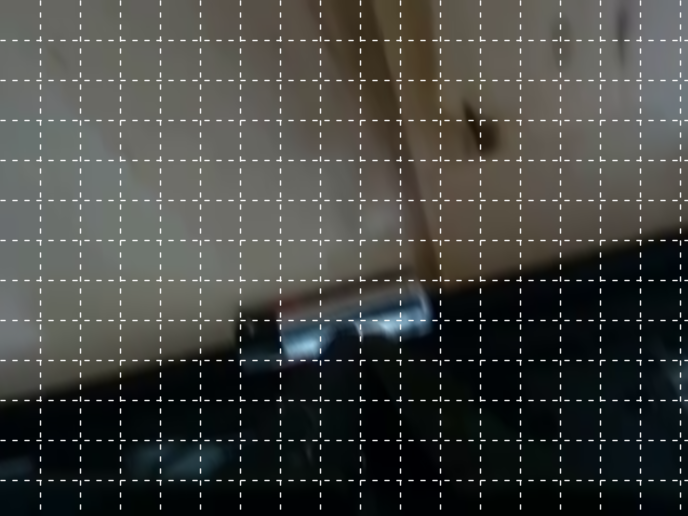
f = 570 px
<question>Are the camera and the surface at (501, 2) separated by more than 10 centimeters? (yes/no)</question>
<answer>No</answer>
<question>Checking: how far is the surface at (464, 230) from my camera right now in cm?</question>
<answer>12.1 centimeters</answer>
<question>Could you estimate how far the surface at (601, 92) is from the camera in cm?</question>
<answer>9.3 centimeters</answer>
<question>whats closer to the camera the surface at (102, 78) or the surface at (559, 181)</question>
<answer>The surface at (102, 78)</answer>
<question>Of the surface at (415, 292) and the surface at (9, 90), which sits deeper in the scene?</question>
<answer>The surface at (415, 292)</answer>
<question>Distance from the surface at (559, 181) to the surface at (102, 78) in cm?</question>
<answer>8.2 centimeters</answer>
